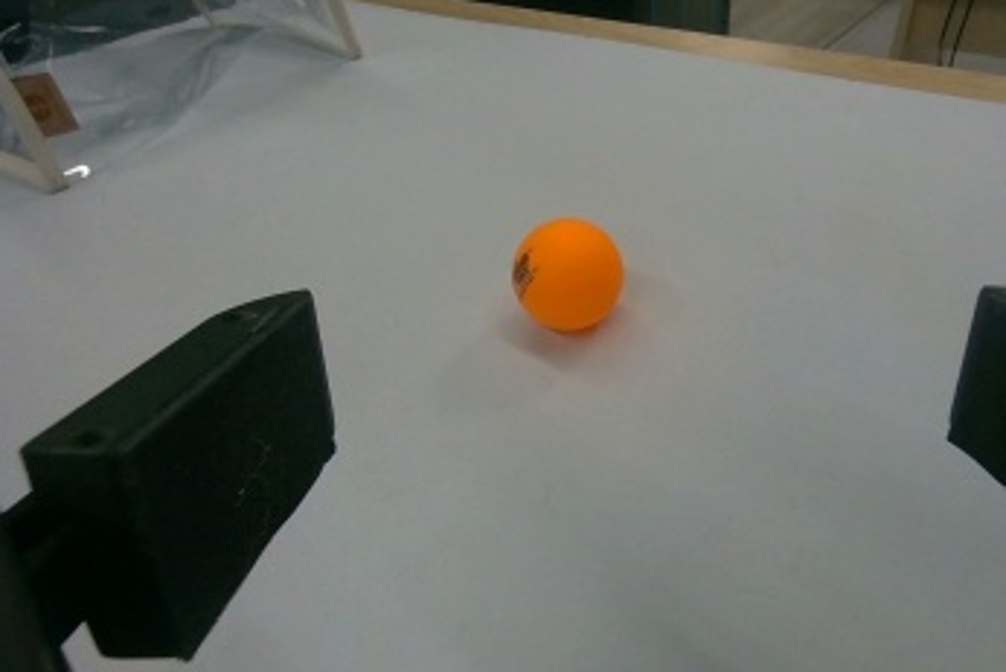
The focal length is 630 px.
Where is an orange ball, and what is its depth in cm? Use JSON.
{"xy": [568, 257], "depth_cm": 21.4}
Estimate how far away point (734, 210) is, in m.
0.29
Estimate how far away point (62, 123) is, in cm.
34.7
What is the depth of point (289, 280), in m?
0.27
